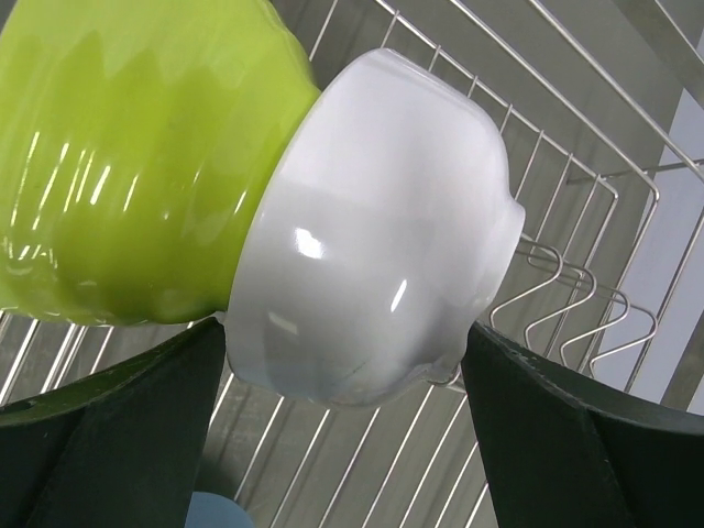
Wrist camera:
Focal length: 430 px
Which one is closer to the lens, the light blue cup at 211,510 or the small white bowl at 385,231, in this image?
The small white bowl
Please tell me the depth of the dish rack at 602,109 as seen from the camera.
31.8 cm
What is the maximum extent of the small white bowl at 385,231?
9.0 cm
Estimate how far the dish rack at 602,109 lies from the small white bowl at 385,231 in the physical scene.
30.7 cm
